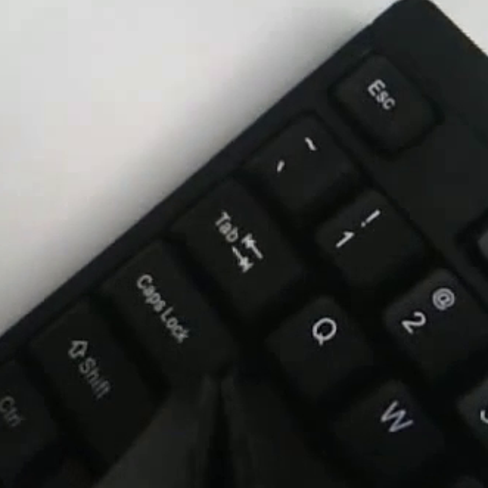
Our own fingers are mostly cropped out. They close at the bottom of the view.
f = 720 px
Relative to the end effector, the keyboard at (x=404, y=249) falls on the right.
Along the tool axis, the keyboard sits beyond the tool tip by 2 centimeters.
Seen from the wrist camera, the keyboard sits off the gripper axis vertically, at 3 centimeters up.
